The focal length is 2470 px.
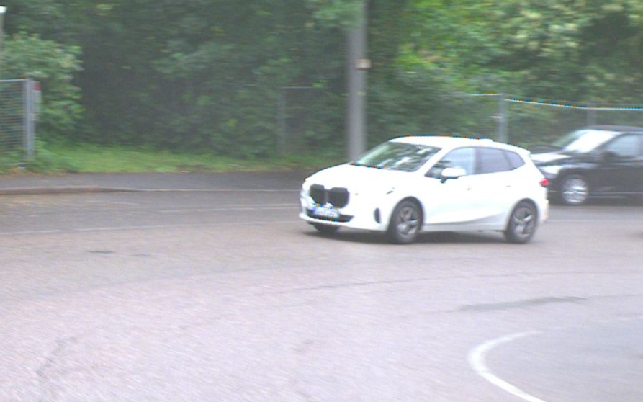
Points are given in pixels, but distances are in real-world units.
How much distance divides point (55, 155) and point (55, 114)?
2.44 feet

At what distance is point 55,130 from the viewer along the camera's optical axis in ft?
144

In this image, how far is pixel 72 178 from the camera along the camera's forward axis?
134ft

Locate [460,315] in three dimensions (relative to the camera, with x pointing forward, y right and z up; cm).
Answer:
(2491, 141, -115)

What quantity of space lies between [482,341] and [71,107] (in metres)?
24.1

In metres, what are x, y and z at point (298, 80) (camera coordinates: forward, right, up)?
(49.13, -0.46, 2.38)

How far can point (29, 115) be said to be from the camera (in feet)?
146

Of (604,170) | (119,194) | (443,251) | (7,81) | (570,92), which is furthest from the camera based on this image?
(570,92)

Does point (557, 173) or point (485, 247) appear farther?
point (557, 173)

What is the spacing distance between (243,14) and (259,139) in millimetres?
3227

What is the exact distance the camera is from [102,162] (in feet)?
144

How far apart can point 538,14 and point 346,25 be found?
710cm

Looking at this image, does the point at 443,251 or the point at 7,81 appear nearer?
the point at 443,251

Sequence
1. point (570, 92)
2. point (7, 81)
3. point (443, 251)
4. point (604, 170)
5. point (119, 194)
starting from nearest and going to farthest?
point (443, 251) < point (7, 81) < point (119, 194) < point (604, 170) < point (570, 92)

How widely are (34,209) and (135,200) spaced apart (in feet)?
9.55

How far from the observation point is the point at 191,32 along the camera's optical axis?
1984 inches

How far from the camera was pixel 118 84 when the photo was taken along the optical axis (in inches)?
2051

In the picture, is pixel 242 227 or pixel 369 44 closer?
pixel 242 227

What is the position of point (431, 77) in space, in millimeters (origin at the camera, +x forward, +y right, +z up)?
(49213, 2192, 2453)

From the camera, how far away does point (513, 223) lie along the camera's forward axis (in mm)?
39328

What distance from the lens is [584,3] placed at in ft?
178

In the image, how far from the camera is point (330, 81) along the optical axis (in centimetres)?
4964

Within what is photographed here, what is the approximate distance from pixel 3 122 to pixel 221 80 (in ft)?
49.6
